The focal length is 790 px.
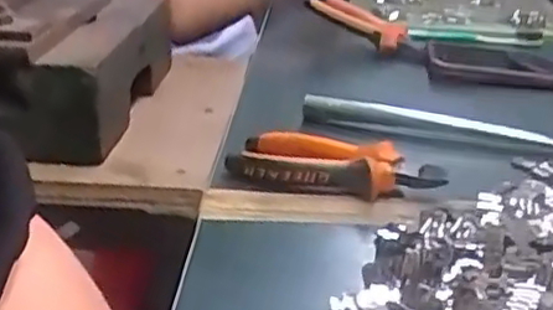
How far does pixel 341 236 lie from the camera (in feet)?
1.650

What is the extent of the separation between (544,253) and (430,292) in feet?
0.211

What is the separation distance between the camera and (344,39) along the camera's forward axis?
0.946 m

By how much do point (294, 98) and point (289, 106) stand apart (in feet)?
0.089

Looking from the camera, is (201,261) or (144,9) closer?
(201,261)

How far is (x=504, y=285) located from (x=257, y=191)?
0.704 ft

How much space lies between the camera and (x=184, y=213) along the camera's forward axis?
0.579 meters

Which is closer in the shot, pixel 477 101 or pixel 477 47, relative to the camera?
pixel 477 101

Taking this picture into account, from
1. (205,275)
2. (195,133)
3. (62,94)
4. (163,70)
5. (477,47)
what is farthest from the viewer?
(477,47)

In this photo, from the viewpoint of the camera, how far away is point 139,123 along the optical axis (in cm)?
79.2

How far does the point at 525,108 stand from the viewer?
82.6cm

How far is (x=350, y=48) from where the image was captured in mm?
950

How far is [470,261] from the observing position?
0.430 meters

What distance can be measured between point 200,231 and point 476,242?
0.179 m

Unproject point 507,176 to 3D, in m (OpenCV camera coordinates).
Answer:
(0.177, 0.017, 0.600)

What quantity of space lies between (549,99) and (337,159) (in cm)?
34.6

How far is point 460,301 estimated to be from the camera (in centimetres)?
37.8

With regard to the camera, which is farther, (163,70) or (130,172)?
(163,70)

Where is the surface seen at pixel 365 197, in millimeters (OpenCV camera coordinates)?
(61, 29, 543)

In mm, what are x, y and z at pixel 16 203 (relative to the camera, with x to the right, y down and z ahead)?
(-92, 17, 287)

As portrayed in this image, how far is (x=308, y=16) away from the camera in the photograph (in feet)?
3.460

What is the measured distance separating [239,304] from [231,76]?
0.374m

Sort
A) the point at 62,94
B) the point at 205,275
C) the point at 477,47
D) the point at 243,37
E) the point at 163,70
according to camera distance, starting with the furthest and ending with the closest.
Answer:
the point at 243,37
the point at 477,47
the point at 163,70
the point at 62,94
the point at 205,275
